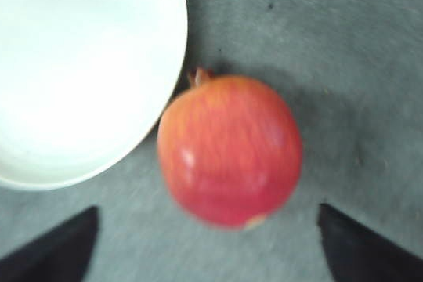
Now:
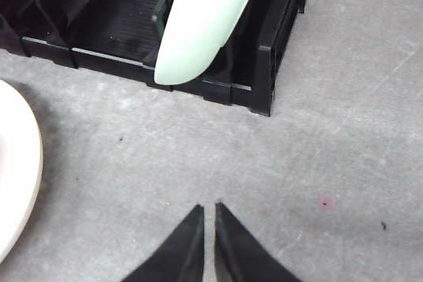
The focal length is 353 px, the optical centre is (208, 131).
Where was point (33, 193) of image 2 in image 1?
[179, 63]
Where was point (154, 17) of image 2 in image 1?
out of view
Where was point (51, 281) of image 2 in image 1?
hidden
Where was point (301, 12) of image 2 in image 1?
out of view
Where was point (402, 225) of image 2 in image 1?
out of view
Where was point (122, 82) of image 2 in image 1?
out of view
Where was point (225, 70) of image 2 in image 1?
out of view
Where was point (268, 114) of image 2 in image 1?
out of view
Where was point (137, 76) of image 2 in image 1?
out of view
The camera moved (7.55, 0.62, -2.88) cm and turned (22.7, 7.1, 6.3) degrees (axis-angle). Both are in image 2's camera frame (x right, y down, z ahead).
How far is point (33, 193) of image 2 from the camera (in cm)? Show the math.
Match in image 1: (179, 63)
Lens distortion: small
With the camera's turn undone = (179, 63) rotated by (-22.7, -7.1, -6.3) degrees = (134, 211)
Disparity in x = 134 − 33 = 101 px
Pixels from centre = 134 − 208 = -74 px
Depth = (focal length × move right − pixels from centre × move ahead) ÷ disparity = (353 × 7.55 − (-74) × (-2.88)) ÷ 101 = (2665.15 − 213.12) ÷ 101 = 2452.03 ÷ 101 = 24.3 cm
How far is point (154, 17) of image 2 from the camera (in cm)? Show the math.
Match in image 1: out of view, so can't triangulate
Depth ≈ 22.8 cm
